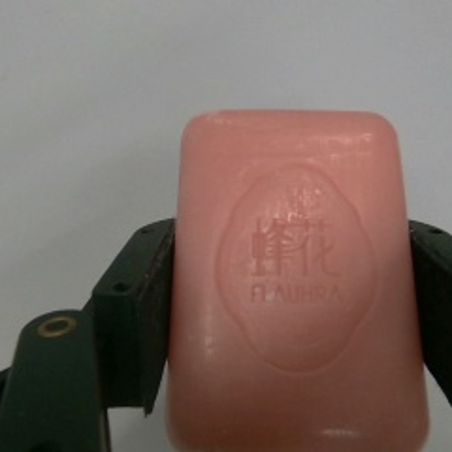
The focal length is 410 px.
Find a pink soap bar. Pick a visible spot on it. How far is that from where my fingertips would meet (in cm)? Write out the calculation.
Where the fingertips would meet: pixel (277, 253), depth ~ 11.4 cm
Pink soap bar: pixel (296, 362), depth ~ 7.7 cm
Ahead = object depth - fingertip depth = 7.7 - 11.4 = -3.7 cm
Right of the fingertips ~ 0.0 cm
Down from the fingertips ~ 1.8 cm
Straight-line distance = sqrt(ahead**2 + right**2 + down**2) = sqrt((-3.7)**2 + 0.0**2 + 1.8**2) = 4.1 cm
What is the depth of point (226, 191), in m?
0.085
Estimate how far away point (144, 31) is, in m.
0.180
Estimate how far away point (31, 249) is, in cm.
14.3
